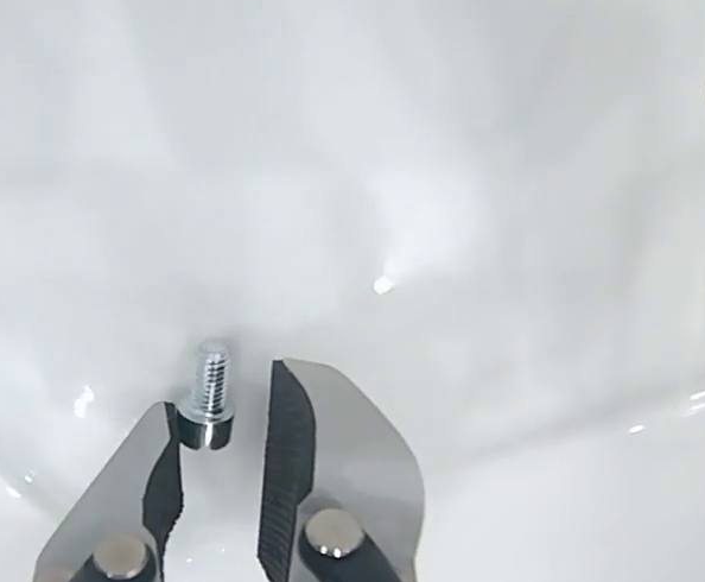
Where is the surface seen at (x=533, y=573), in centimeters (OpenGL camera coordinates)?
(5.7, -9.1, -18.7)

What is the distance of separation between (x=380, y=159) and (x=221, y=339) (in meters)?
0.051

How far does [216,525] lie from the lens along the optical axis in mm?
161

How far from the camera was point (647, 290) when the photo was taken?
14.2 cm

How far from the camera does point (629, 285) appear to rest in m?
0.140

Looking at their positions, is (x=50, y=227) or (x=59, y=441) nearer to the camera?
(x=50, y=227)

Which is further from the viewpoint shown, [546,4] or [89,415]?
[89,415]

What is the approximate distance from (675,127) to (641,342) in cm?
4.9

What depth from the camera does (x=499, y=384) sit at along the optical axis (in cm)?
14.6

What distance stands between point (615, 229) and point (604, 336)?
1.03 inches

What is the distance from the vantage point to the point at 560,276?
13.7 cm

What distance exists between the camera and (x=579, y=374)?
0.148m

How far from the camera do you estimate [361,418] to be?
0.346 ft

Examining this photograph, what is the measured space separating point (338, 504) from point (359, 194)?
0.199 ft

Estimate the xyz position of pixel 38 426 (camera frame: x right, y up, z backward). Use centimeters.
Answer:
(-8.0, -3.4, -13.2)

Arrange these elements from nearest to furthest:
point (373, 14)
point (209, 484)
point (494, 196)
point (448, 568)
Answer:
1. point (373, 14)
2. point (494, 196)
3. point (209, 484)
4. point (448, 568)

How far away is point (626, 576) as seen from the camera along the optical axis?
0.639 ft

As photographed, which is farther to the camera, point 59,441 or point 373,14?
point 59,441

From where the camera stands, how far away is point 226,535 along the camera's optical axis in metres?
0.164

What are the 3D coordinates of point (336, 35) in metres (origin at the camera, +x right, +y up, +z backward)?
(-0.004, 0.044, -0.106)

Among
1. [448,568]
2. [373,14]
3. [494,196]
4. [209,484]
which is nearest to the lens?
[373,14]

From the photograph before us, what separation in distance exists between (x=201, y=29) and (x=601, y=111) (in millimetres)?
76

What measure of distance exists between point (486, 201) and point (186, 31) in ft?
0.217
